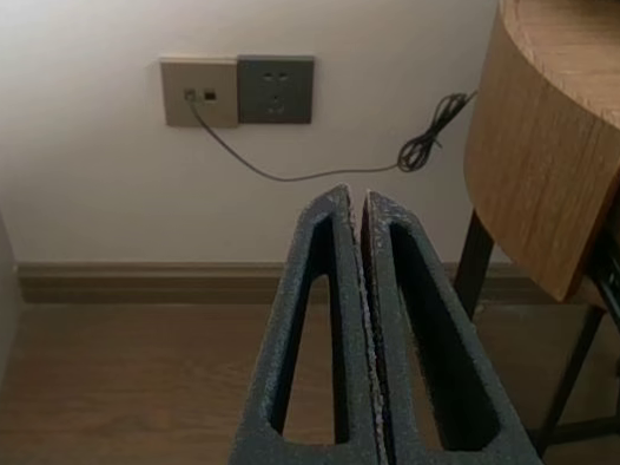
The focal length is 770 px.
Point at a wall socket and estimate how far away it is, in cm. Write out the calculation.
Pixel: (196, 77)
Opposite edges: (163, 92), (237, 92)
Span in pixels = 237 - 163 = 74 px
True span ~ 8.5 cm
Distance from the camera = focal length * true span / span in pixels = 770 * 8.5 / 74 = 88.4 cm
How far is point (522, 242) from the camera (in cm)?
57.8
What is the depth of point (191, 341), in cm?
100.4
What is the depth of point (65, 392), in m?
0.942
